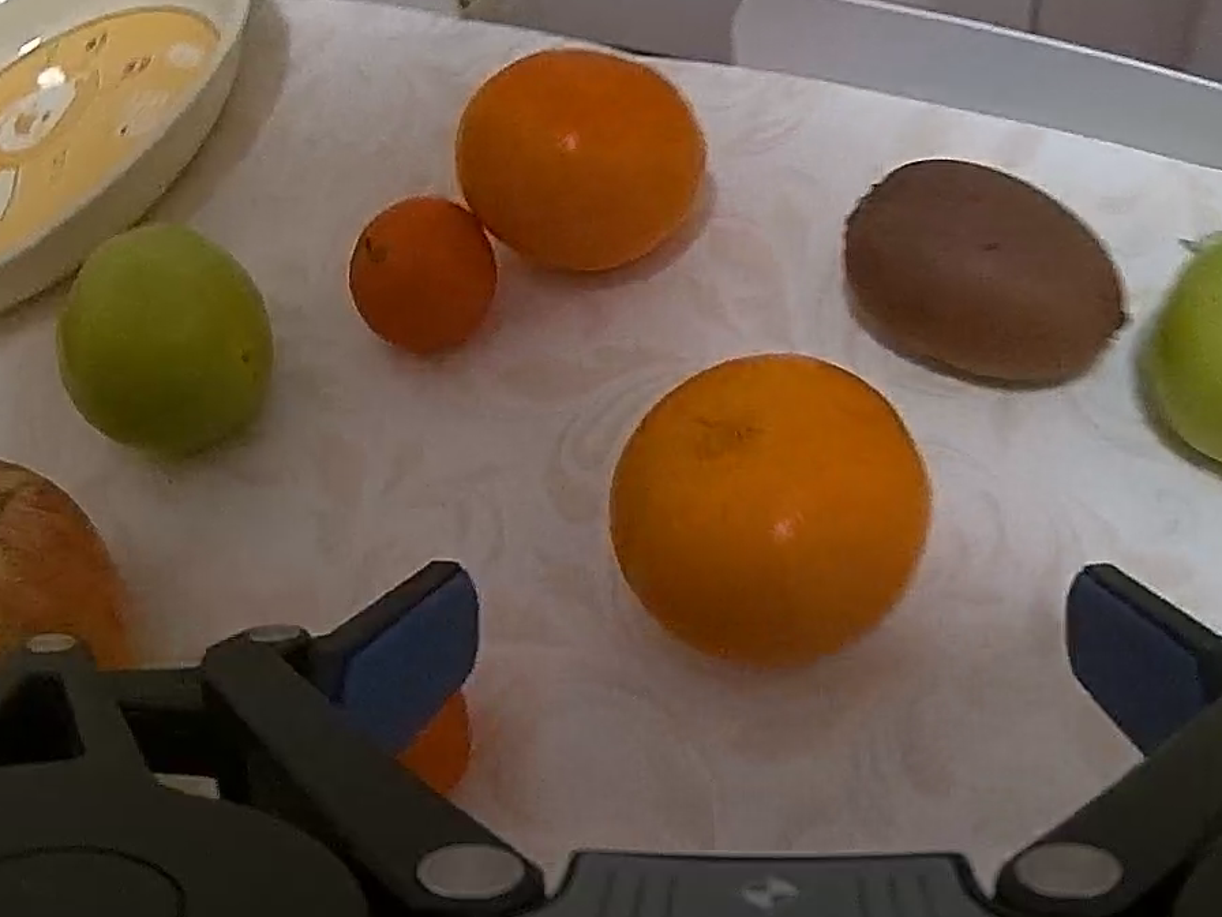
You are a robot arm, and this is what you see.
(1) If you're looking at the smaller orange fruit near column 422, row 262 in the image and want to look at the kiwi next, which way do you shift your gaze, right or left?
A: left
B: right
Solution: B: right
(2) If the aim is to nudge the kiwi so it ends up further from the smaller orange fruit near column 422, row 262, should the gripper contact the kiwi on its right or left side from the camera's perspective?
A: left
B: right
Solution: A: left
